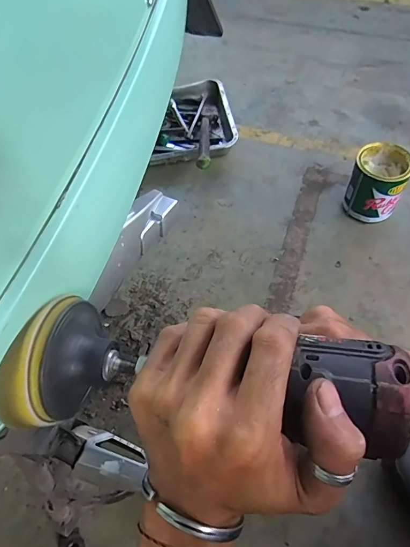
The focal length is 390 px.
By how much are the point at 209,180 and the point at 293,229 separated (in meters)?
0.237

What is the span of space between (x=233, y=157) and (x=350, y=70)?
1.767 ft

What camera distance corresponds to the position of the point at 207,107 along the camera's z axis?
3.610 ft

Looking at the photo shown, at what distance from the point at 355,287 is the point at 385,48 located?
0.916m

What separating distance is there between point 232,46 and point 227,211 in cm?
73.4

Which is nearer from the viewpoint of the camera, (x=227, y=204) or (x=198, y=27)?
(x=198, y=27)

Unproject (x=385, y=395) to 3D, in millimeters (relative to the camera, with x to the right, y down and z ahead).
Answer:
(84, 57, 178)

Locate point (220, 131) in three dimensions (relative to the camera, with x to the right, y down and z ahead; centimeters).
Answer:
(4.1, -36.5, 103.0)

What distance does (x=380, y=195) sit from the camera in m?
0.773

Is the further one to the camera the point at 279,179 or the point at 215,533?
the point at 279,179

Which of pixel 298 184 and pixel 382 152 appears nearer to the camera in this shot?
pixel 382 152

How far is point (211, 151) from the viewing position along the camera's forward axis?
37.15 inches

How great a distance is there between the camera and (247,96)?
1130 millimetres

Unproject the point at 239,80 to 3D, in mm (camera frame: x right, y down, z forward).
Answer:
(101, -565, 1176)

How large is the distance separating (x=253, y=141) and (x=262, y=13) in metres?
0.641

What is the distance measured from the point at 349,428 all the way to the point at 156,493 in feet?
0.357

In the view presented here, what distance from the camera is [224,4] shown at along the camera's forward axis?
1.361 m

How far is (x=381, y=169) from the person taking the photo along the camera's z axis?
2.680ft

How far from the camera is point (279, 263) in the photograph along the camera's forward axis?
2.621 feet

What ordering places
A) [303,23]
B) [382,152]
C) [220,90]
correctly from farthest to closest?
[303,23] → [220,90] → [382,152]

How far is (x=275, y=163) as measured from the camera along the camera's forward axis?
3.141 ft

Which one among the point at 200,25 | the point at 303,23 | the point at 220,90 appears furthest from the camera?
the point at 303,23

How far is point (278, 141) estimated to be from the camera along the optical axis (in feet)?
3.384
